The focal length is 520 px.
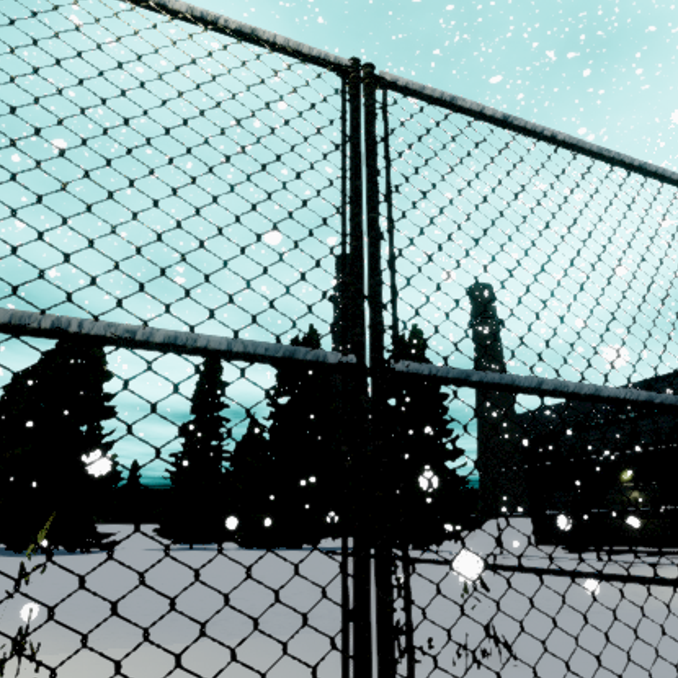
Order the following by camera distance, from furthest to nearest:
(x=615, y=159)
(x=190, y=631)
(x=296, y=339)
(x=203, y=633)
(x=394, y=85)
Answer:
(x=296, y=339) > (x=190, y=631) > (x=615, y=159) > (x=394, y=85) > (x=203, y=633)

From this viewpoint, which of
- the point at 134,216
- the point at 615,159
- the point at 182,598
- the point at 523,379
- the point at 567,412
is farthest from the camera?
the point at 567,412

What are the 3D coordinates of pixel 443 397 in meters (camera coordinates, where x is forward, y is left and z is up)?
(31.34, -6.19, -3.24)

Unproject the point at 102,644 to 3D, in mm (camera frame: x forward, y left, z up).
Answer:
(4996, 2123, -2695)

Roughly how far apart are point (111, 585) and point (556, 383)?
10473 mm

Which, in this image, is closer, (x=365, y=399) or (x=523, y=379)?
(x=365, y=399)

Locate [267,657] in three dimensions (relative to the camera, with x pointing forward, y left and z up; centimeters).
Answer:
(369, 47, -207)

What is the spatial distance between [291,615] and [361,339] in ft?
18.9

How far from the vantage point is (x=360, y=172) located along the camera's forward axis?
2385 millimetres

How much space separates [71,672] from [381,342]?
114 inches

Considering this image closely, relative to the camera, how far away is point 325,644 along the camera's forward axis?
416cm

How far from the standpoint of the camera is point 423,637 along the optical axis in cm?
442

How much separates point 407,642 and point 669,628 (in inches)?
170

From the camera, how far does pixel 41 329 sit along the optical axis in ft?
5.50

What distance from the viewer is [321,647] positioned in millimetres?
4082

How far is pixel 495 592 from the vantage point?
367 inches

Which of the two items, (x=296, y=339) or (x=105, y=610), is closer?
(x=105, y=610)

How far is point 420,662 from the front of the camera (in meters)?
3.57

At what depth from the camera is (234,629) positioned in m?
5.68

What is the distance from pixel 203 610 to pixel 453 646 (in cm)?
420

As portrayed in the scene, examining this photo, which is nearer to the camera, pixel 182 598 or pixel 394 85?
pixel 394 85

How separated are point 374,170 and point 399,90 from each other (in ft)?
2.03

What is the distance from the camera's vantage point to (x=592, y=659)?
11.9 feet
